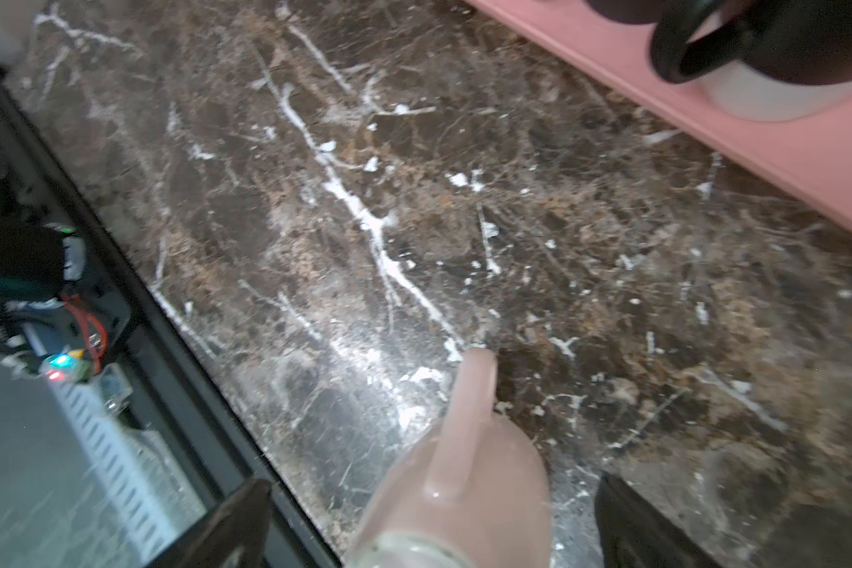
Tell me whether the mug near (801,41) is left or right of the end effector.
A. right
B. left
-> A
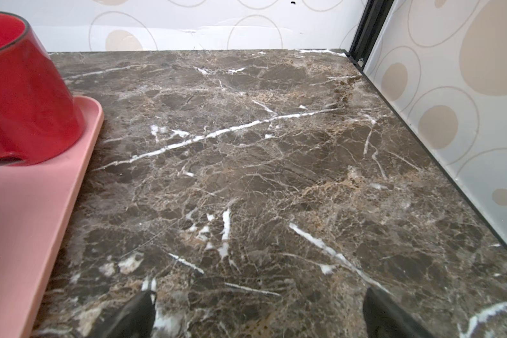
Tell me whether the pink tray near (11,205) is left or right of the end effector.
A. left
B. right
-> A
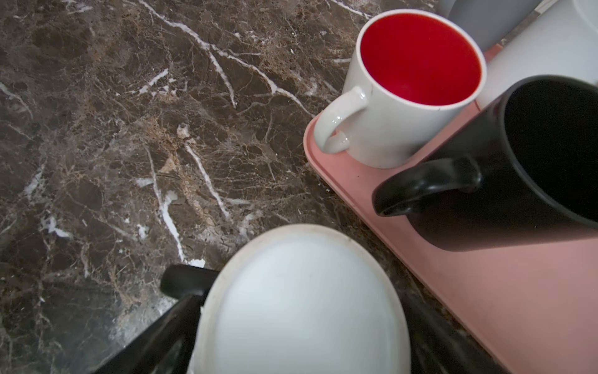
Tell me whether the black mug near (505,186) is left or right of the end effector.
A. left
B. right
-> B
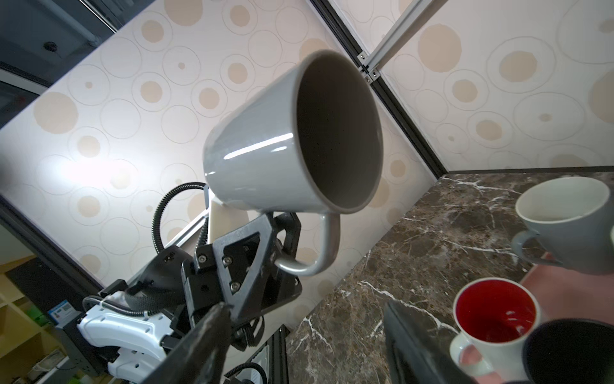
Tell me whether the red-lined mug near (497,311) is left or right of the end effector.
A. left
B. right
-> B
